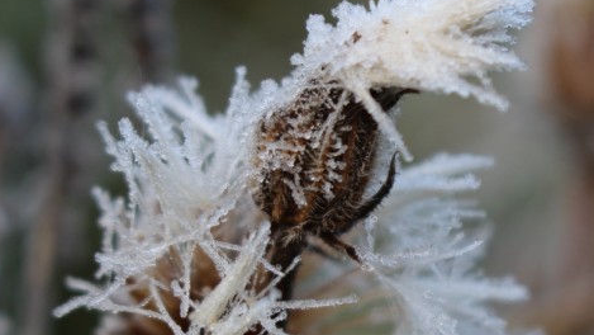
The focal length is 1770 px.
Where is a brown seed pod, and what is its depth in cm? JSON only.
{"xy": [319, 164], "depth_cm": 12.2}
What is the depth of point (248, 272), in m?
0.125
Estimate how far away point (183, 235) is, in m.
0.128
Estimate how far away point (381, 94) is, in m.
0.121
